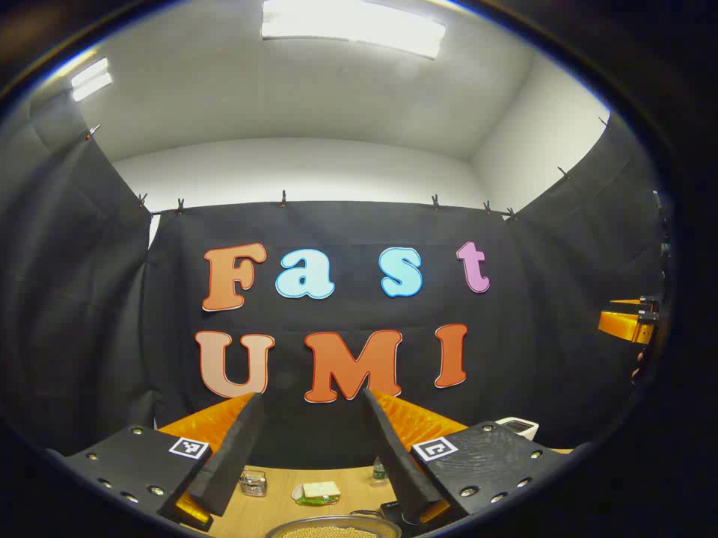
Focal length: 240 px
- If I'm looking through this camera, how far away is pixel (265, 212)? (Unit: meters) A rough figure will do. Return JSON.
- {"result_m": 1.02}
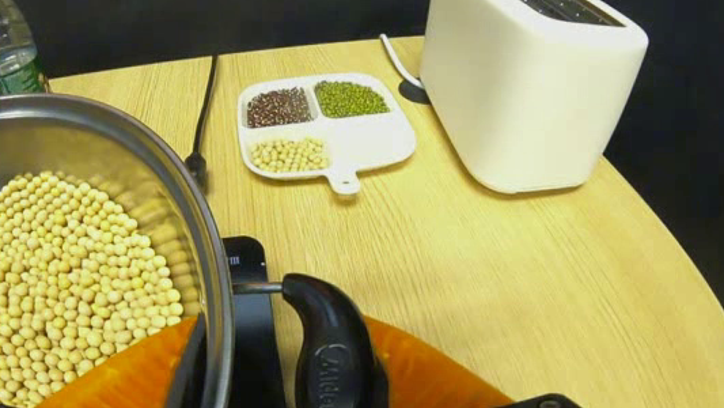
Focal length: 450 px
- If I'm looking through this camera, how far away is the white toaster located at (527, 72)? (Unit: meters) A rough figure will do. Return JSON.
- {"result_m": 0.25}
